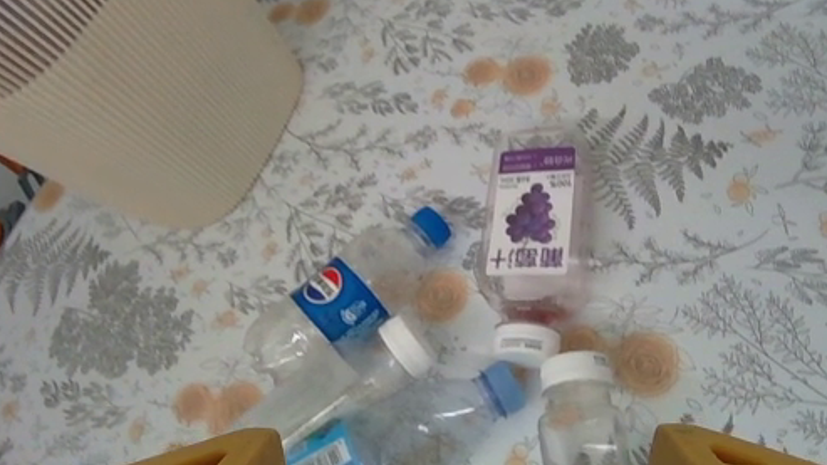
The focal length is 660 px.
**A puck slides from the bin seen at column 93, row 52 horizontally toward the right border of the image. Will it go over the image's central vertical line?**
yes

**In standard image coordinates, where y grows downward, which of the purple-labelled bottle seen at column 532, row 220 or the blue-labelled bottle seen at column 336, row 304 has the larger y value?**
the blue-labelled bottle

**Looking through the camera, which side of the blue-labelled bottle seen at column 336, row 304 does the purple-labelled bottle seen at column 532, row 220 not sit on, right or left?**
left

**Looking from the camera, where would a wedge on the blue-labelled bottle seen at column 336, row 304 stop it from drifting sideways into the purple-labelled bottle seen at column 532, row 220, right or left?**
right

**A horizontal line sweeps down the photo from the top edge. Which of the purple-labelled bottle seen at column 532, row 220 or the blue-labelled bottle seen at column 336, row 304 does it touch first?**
the purple-labelled bottle

